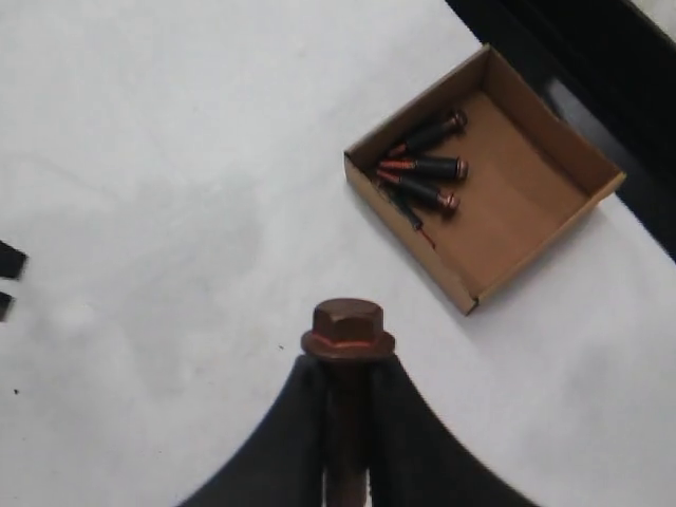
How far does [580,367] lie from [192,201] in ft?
1.08

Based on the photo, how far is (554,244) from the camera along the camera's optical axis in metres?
0.40

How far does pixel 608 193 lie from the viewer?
390 mm

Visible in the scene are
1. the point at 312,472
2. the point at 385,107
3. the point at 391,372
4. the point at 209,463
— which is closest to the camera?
the point at 312,472

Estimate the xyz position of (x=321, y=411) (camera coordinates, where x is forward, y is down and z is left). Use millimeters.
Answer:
(90, 31, 4)

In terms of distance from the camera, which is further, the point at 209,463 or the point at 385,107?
the point at 385,107

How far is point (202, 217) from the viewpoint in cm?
43.4

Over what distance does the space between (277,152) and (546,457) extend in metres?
0.31

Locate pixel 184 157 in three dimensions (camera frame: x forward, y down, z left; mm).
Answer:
(446, -64, 138)

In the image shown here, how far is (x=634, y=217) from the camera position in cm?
40.7

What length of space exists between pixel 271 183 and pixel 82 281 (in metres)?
0.17

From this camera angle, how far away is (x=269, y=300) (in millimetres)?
406

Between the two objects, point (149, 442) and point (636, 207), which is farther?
point (636, 207)

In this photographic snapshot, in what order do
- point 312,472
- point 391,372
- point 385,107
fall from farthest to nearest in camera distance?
point 385,107 → point 391,372 → point 312,472

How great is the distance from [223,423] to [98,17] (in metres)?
0.38

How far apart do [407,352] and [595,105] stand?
0.29 m

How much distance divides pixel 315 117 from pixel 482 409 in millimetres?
264

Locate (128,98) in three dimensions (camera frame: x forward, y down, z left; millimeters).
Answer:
(465, -119, 194)

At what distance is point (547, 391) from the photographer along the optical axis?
0.38 metres

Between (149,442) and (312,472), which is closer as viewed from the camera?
(312,472)

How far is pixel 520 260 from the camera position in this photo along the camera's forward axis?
399mm

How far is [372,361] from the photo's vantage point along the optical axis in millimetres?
104

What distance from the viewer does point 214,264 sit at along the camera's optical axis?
0.42 meters
